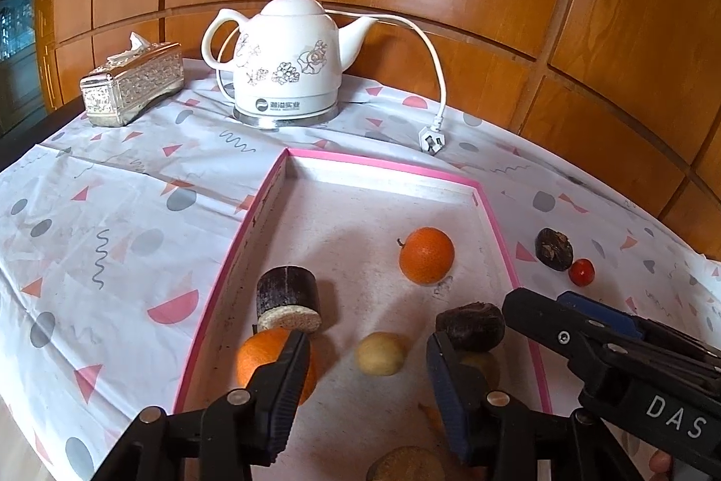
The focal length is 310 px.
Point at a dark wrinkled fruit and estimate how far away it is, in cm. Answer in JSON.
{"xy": [554, 249], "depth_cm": 25.7}
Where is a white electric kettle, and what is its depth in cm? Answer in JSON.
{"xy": [292, 54], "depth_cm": 28.8}
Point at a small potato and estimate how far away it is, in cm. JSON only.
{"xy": [382, 351], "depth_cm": 14.9}
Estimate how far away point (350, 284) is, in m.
0.204
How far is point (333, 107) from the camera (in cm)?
38.7
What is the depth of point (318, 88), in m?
0.334
